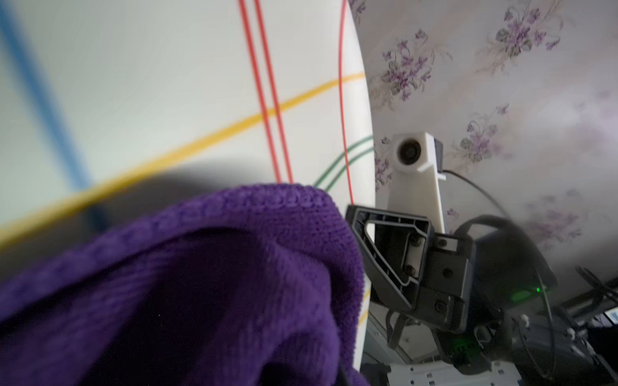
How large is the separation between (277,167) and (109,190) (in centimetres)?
5.4

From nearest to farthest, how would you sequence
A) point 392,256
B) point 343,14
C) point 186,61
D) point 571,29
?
point 186,61 < point 343,14 < point 392,256 < point 571,29

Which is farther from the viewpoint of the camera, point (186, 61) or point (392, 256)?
point (392, 256)

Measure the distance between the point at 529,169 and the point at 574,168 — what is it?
0.08m

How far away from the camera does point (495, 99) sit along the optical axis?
58.9 cm

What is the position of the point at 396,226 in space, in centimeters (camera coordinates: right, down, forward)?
(6.5, 2.3, 20.6)

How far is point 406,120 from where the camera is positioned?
657mm

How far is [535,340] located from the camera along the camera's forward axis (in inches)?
13.04

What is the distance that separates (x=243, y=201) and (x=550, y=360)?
451 mm

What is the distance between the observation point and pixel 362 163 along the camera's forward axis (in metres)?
0.17

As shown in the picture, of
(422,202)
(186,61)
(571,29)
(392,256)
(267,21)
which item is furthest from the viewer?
(571,29)

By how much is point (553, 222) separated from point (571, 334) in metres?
0.35

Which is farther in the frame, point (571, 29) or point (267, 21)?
point (571, 29)

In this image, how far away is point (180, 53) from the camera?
6.0 centimetres

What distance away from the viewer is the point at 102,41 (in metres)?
0.05

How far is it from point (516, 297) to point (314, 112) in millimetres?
248

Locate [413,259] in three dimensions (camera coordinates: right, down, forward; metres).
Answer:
(0.076, 0.045, 0.204)

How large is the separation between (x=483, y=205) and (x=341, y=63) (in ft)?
2.22

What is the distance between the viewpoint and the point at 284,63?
0.306 feet

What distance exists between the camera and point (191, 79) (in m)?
0.06

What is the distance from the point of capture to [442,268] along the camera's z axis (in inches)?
7.97

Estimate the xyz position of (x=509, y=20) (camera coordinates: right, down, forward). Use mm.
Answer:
(410, -332, 539)

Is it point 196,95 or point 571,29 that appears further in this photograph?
point 571,29
